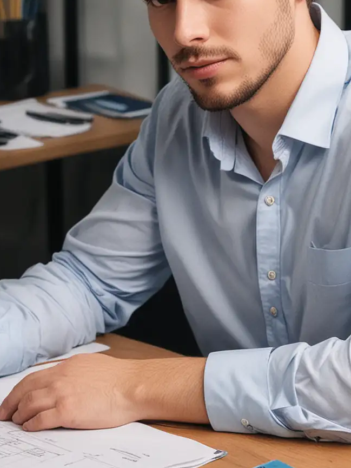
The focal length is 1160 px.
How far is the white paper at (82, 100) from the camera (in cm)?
302.7
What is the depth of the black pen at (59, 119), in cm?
279.3
